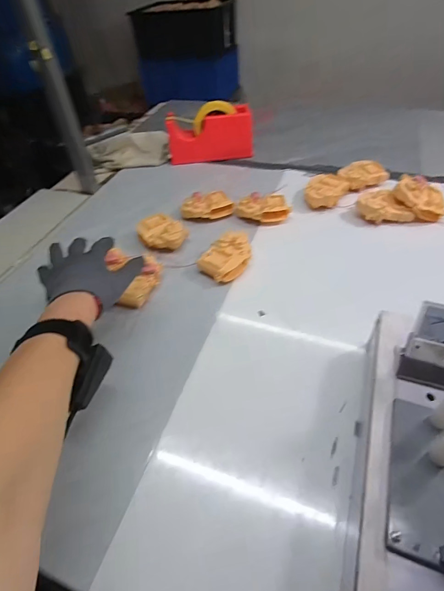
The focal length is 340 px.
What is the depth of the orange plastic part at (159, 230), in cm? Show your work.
Edges: (136, 232), (187, 232)
Actual size ≈ 9.3 cm
Size in pixels = 187 - 136 = 51 px
Depth = focal length · actual size / size in pixels = 340 · 9.3 / 51 = 62.0 cm
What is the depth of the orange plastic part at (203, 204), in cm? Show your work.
Edges: (180, 208), (234, 204)
Actual size ≈ 10.7 cm
Size in pixels = √((234 - 180)² + (208 - 204)²) = 54 px
Depth = focal length · actual size / size in pixels = 340 · 10.7 / 54 = 67.4 cm
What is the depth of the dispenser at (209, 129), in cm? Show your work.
Edges: (167, 132), (253, 132)
Actual size ≈ 20.8 cm
Size in pixels = 253 - 167 = 86 px
Depth = focal length · actual size / size in pixels = 340 · 20.8 / 86 = 82.2 cm
